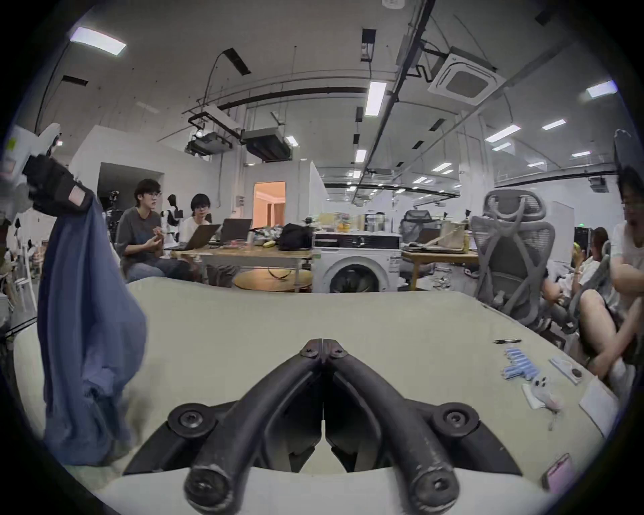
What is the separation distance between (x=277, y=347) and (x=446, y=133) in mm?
7459

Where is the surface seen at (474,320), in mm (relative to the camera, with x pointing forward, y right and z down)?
(547, 577, 238)

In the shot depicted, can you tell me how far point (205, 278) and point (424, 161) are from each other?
906.3 centimetres

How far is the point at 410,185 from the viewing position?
7630 millimetres

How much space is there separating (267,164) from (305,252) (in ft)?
19.28

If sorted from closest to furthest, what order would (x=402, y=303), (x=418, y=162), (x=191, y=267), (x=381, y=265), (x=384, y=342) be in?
(x=384, y=342) < (x=402, y=303) < (x=381, y=265) < (x=191, y=267) < (x=418, y=162)

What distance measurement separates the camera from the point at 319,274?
1.25 metres

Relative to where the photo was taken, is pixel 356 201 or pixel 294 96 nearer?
pixel 294 96

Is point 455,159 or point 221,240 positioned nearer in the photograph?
point 221,240

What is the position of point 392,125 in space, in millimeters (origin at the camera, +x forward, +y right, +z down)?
(5866, 2699, -5060)

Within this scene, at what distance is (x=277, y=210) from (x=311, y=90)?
170.97 inches

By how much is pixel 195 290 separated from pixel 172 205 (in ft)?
10.46

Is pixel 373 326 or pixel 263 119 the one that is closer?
pixel 373 326

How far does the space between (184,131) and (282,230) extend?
5.93m

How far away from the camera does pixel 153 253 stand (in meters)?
1.26

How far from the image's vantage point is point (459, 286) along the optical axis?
2.66 meters

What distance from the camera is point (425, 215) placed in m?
2.11

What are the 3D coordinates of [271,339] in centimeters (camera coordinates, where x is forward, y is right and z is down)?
(50.1, -14.5, 23.3)

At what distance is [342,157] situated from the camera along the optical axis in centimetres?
750.0

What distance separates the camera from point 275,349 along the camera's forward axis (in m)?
0.45

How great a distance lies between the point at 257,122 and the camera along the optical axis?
528.2cm

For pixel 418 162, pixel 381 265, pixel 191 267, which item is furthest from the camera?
pixel 418 162

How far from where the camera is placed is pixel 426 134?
19.777 feet
